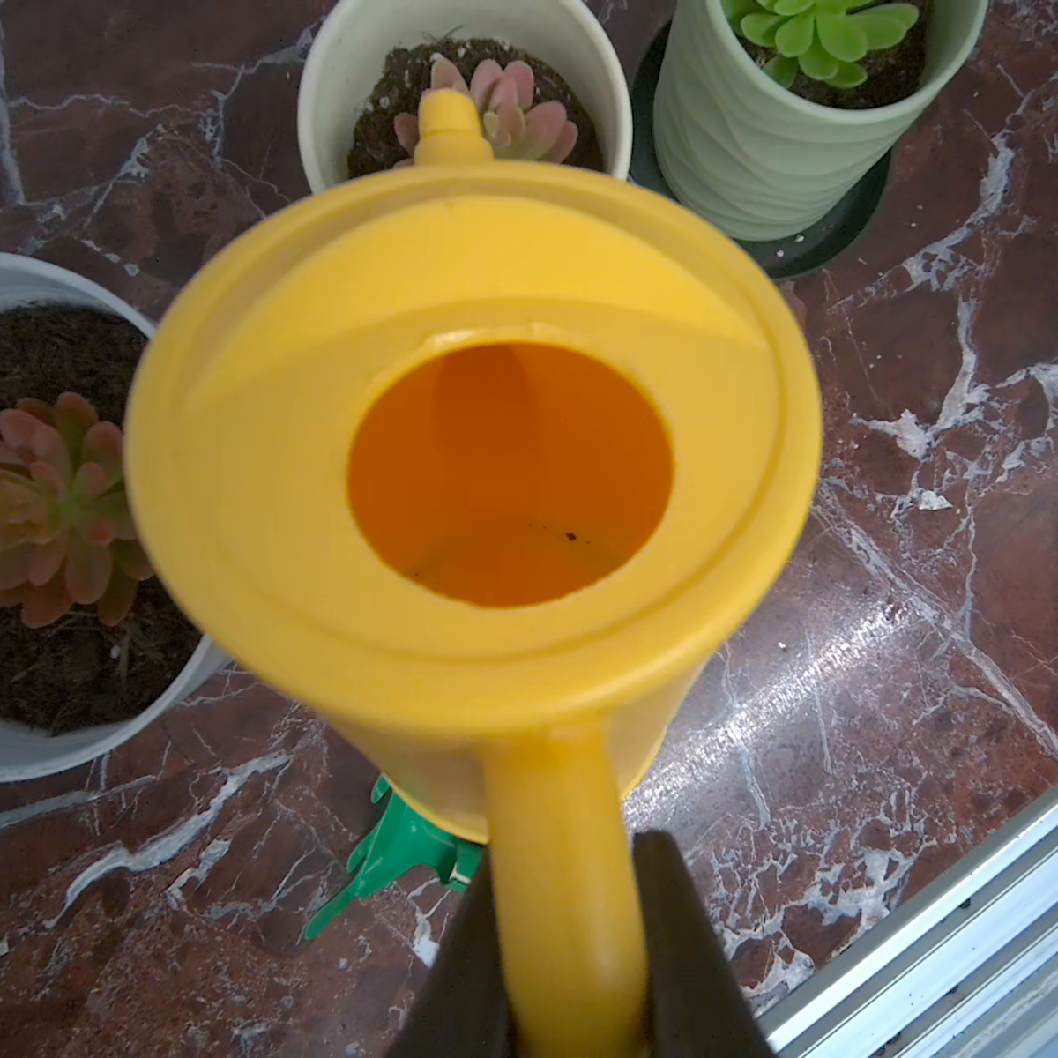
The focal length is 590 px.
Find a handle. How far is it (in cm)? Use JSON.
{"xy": [568, 909], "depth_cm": 5.6}
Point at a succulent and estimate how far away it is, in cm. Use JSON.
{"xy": [50, 553], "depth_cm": 16.6}
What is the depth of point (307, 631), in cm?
6.1
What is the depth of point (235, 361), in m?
0.074
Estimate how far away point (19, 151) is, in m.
0.269
